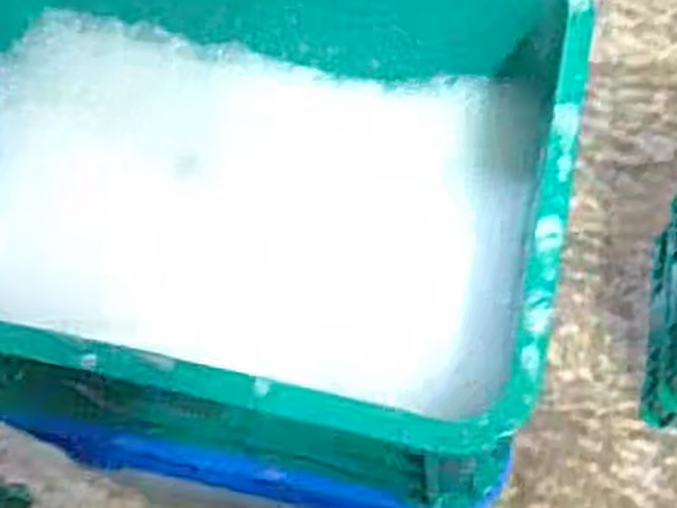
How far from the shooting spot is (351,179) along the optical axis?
86.3cm

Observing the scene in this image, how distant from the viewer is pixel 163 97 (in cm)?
85.8

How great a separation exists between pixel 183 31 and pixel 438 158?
0.27 metres

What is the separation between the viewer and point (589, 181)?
60.50 inches

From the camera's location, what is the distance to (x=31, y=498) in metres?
1.46

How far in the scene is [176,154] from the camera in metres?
0.86

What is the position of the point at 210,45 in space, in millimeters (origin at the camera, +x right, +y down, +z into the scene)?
(-118, -196, 854)

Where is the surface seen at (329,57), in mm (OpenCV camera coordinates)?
(-8, -185, 849)

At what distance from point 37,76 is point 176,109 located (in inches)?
4.89

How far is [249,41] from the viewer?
853 mm

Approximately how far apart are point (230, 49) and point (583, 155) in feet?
3.02

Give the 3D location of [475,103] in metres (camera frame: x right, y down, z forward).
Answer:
(0.122, -0.134, 0.799)

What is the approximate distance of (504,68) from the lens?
0.76 m

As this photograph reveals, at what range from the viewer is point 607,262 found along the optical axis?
1.50 metres

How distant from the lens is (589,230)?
1.52 meters
